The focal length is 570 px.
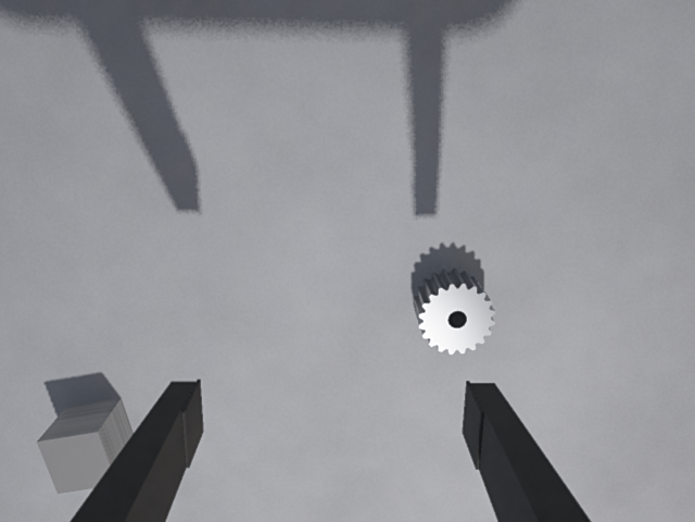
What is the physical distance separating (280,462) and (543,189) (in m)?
0.141

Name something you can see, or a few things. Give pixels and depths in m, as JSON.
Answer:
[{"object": "gear", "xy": [449, 299], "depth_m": 0.186}, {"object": "block", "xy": [84, 444], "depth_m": 0.195}]

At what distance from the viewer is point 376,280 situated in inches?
7.91

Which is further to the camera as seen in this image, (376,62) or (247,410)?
(247,410)

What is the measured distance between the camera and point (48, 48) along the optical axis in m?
0.177

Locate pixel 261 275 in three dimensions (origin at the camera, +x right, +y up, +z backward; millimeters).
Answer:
(-30, -5, -200)

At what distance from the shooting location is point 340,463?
224 mm

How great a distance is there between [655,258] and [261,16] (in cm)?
15.4

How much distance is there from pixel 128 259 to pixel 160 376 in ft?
0.152

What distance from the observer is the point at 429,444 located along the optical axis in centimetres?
22.2

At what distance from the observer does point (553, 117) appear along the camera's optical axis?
0.606ft

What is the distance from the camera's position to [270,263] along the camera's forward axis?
19.9cm

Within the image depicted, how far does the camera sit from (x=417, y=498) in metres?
0.229

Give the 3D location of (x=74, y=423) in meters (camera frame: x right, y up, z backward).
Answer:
(-0.097, -0.058, -0.202)

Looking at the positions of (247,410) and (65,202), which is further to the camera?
(247,410)

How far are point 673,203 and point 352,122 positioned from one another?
11.1 cm

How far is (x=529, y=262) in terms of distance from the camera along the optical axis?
0.654 feet

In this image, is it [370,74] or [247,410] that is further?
[247,410]
